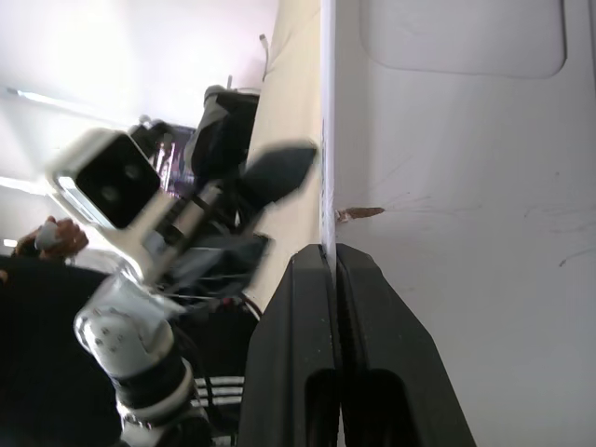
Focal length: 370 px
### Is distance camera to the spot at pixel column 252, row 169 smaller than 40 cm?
Yes

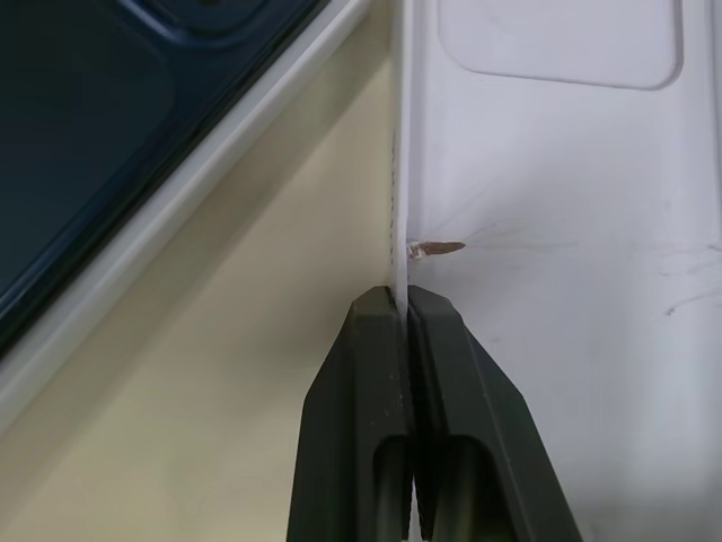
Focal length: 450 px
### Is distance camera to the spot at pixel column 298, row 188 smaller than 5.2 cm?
No

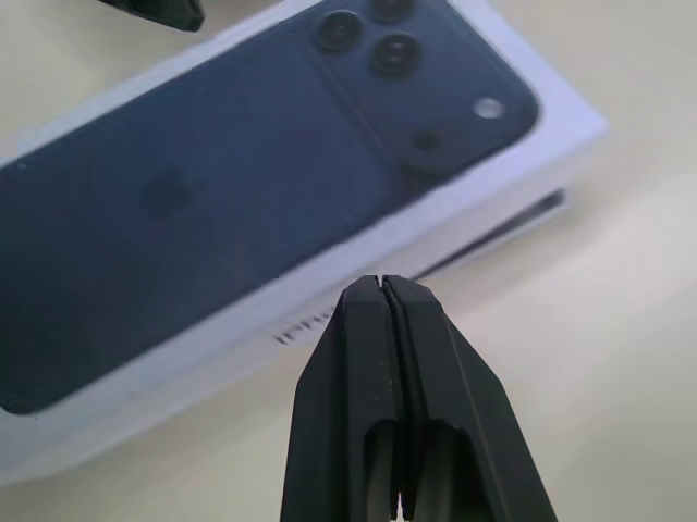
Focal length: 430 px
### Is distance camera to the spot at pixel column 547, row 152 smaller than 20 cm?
Yes

